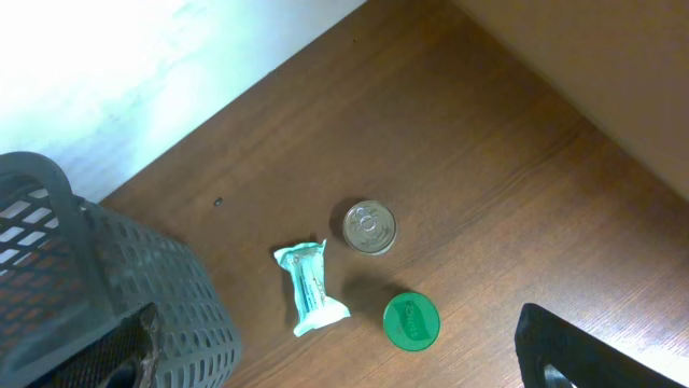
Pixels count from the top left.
Q1. whats the distance gripper tips -> the teal packet at [321, 310]
Tell me briefly.
A1. Close to 38.1cm.

Q2. Robot self-check: advance 31cm in gripper direction; still short of the basket at [89, 265]?
A2. no

Q3. Sideways distance, fingertips to the basket at [89, 265]? Tell me briefly.
A3. My estimate is 20.2cm to the left.

